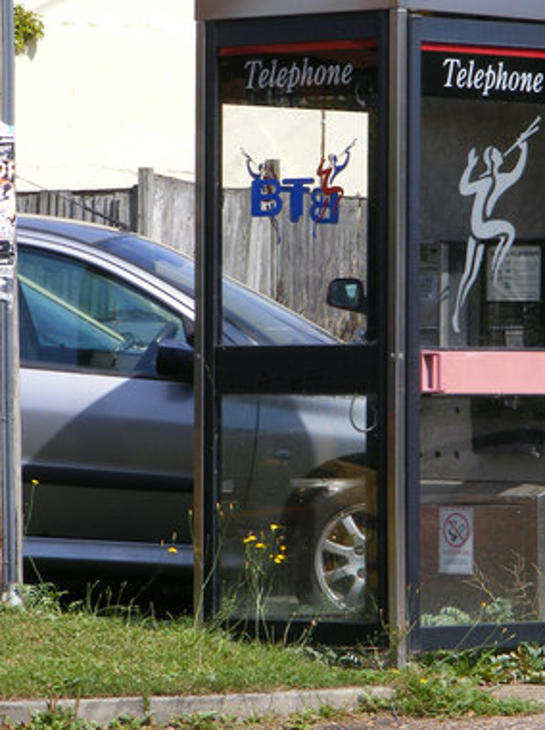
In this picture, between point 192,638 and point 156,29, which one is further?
point 156,29

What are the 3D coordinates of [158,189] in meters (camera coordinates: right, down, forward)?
(-0.94, -1.45, 30.82)

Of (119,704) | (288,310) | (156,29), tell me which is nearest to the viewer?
(119,704)

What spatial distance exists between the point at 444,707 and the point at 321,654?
1092mm

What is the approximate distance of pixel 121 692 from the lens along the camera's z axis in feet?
40.6

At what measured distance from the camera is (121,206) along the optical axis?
31.3 metres

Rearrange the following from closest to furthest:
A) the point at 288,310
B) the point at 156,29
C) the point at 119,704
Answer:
1. the point at 119,704
2. the point at 288,310
3. the point at 156,29

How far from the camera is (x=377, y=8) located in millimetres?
13248

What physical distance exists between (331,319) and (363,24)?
1.55 meters

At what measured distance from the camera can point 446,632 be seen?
44.5 feet

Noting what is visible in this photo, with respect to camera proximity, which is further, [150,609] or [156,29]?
[156,29]

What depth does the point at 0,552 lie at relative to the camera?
14754 mm

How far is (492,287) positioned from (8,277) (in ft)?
6.85

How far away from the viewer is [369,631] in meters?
13.5

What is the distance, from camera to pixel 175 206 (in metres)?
31.0

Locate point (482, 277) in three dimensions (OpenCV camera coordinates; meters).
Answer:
(0.79, -0.33, 14.08)

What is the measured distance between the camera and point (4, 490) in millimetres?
14735

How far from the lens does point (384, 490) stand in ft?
43.8

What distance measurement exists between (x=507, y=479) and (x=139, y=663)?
1853 mm

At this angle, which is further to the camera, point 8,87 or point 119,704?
point 8,87

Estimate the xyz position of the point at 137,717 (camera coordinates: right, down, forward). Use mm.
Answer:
(-443, 1154, 12246)

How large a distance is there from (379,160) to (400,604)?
1.59 meters

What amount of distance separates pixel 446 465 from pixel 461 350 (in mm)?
472
